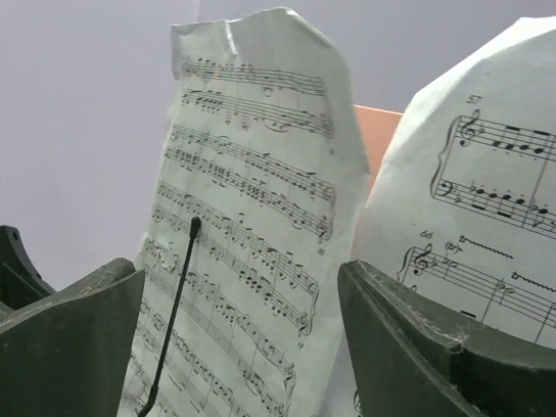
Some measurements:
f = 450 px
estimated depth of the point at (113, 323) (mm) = 122
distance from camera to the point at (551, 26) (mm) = 142
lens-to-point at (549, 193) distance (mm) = 139
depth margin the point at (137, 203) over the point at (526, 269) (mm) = 718
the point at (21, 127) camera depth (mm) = 654
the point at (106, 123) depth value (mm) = 756
